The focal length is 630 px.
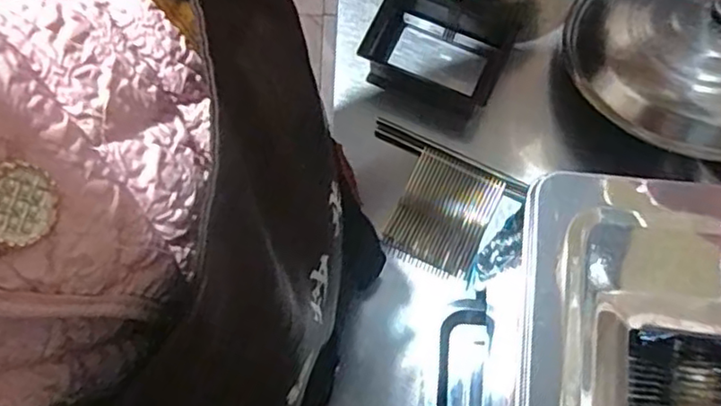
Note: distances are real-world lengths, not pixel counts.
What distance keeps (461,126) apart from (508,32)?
11.2cm

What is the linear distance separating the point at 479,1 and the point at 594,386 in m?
0.43

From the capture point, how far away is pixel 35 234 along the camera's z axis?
6.05 inches

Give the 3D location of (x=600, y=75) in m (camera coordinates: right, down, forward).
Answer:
(0.255, -0.135, 0.676)

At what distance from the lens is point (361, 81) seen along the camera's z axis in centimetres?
72.6

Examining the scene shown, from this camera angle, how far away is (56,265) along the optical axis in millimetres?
160

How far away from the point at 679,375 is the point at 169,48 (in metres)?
0.36

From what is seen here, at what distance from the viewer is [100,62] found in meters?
0.18

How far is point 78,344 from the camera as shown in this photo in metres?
0.20

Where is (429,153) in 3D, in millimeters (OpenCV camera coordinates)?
(75, -54, 690)

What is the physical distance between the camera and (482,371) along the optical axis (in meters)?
0.63

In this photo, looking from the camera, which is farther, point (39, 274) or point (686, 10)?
point (686, 10)

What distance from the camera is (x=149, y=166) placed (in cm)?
19.0

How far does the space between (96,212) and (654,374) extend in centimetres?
36.3

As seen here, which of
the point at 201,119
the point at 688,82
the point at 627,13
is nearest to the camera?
the point at 201,119

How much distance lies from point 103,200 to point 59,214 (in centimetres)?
1.4

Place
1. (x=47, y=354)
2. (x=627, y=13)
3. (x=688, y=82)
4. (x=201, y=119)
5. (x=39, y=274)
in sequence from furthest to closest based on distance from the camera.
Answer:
(x=627, y=13), (x=688, y=82), (x=201, y=119), (x=47, y=354), (x=39, y=274)

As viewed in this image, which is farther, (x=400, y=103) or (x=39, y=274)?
(x=400, y=103)

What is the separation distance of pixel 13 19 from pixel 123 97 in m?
0.03

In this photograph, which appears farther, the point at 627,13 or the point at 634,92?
the point at 627,13

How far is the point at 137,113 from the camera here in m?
0.19

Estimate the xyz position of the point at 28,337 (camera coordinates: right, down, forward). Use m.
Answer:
(-0.092, 0.037, 0.176)

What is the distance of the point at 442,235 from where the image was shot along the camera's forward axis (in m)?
0.68
